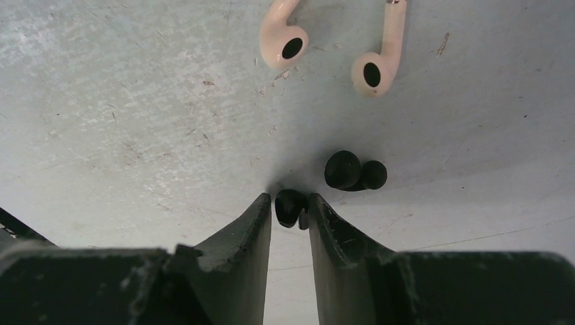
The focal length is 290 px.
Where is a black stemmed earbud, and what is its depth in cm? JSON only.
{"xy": [350, 177], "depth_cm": 12.3}
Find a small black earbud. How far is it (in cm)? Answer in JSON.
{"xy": [292, 202], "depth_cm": 14.2}
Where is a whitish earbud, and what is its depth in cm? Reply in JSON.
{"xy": [284, 40], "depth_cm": 8.4}
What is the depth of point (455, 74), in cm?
10.3
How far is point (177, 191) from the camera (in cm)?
15.2
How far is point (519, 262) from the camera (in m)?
0.03
